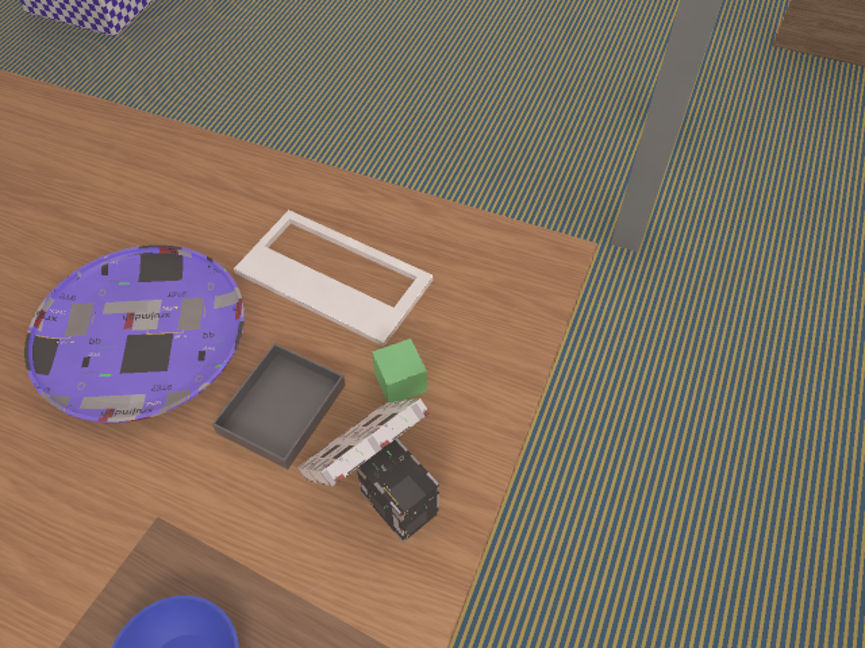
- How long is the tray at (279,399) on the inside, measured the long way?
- About 11.2 centimeters.
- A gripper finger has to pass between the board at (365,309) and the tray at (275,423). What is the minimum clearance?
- About 6.6 centimeters.
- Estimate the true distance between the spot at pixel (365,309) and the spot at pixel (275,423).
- About 17.4 centimeters.
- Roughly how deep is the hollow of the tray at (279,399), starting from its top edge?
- About 1.9 centimeters.
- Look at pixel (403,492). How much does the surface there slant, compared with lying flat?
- About 0°.
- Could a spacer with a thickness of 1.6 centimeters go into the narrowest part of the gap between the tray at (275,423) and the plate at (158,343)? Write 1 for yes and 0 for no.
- 1
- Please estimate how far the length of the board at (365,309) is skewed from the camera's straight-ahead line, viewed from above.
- About 60°.
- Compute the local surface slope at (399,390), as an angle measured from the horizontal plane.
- About 90°.
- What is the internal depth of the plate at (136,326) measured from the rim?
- About 1.7 centimeters.
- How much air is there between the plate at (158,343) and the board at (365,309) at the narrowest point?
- About 1.5 centimeters.
